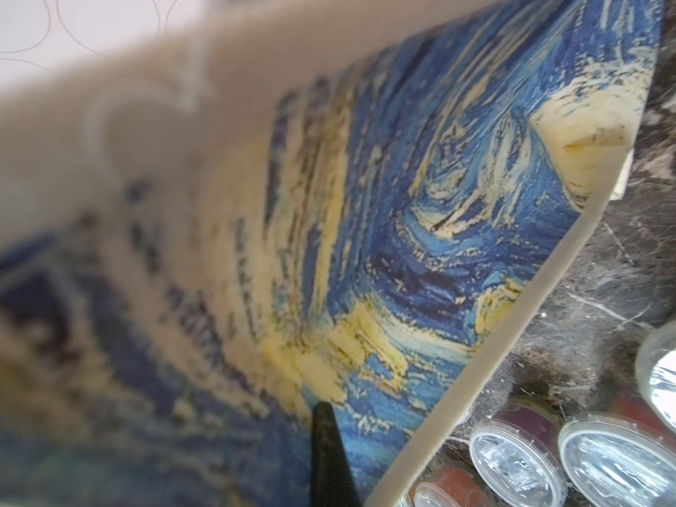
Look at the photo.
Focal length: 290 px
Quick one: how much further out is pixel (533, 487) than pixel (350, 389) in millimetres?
142 mm
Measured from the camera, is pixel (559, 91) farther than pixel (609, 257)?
no
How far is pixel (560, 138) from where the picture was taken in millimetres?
206 mm
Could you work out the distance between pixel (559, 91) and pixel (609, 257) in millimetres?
122 mm
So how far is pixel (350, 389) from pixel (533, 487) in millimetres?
245 mm
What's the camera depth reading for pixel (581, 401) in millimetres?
273 mm
